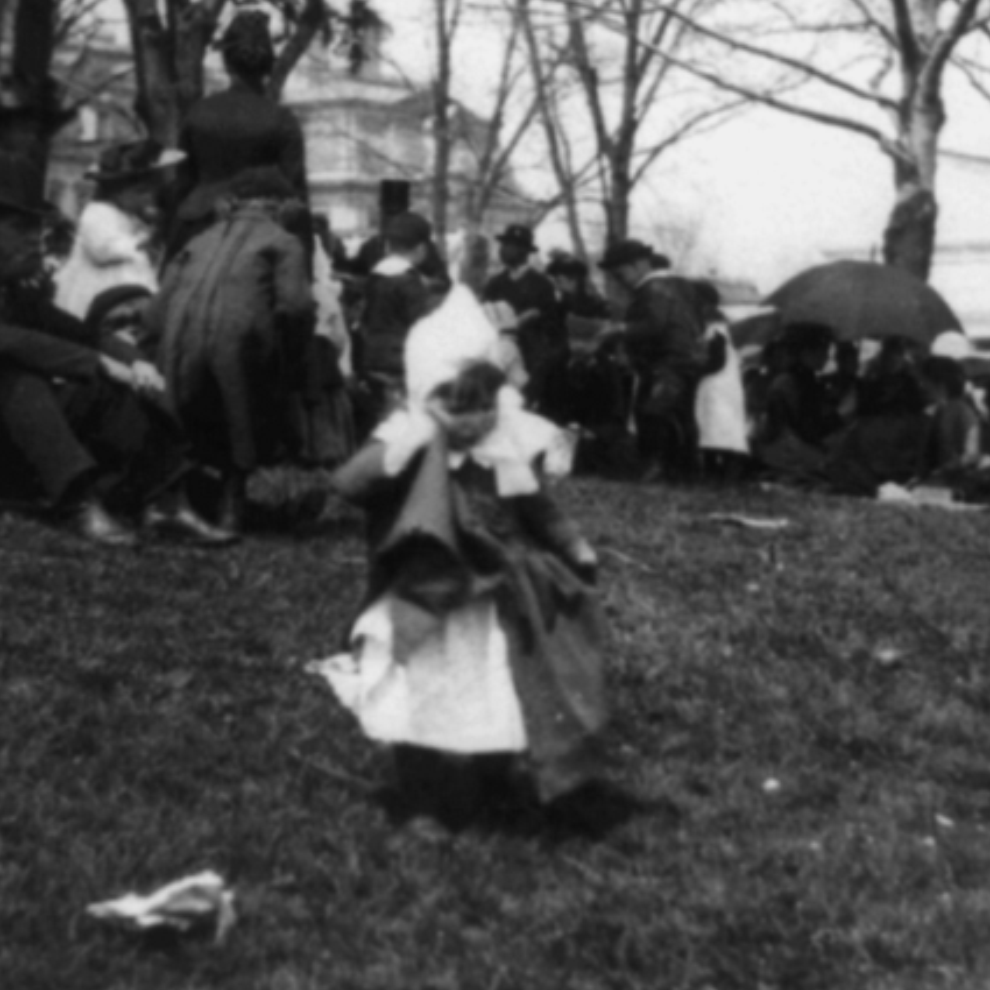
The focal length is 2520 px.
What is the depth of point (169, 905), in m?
5.340
